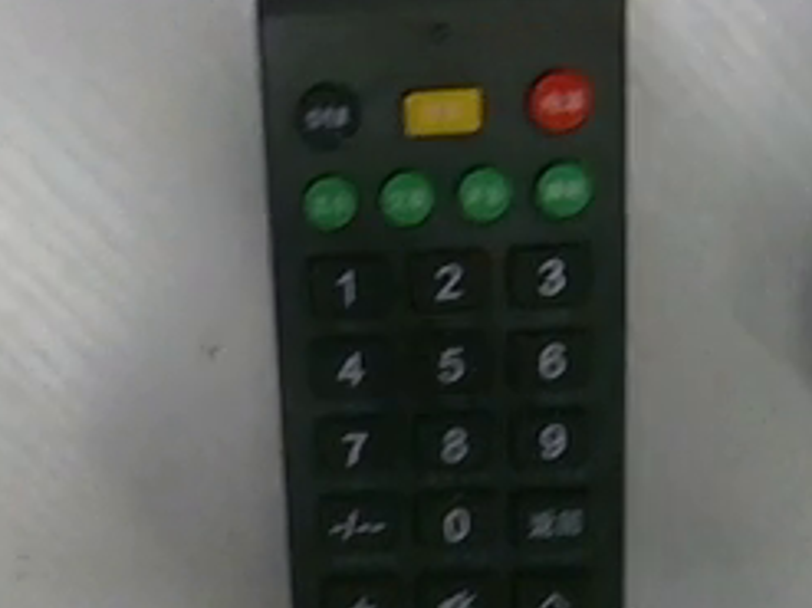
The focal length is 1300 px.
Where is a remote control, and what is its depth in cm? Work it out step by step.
Pixel: (442, 113)
Endpoints: (295, 596), (620, 578)
Apparent span = √((620 − 295)² + (596 − 578)²) = 325 px
Physical span ≈ 4.4 cm
Distance = focal length × physical span ÷ apparent span = 1300 × 4.4 ÷ 325 = 17.6 cm
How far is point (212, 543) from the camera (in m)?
0.201
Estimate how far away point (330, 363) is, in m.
0.170
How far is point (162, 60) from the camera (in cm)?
17.9
